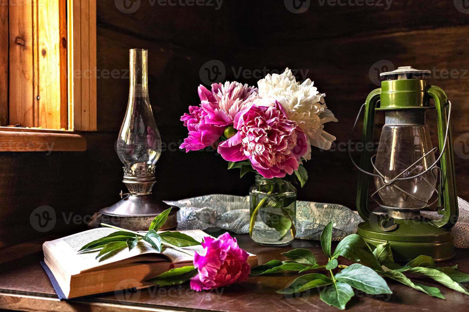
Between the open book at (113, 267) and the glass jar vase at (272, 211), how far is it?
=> I get 296 mm.
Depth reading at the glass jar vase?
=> It's about 1040 mm away.
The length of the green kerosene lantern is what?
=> 282 mm or so.
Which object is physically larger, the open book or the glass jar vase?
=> my pick is the open book
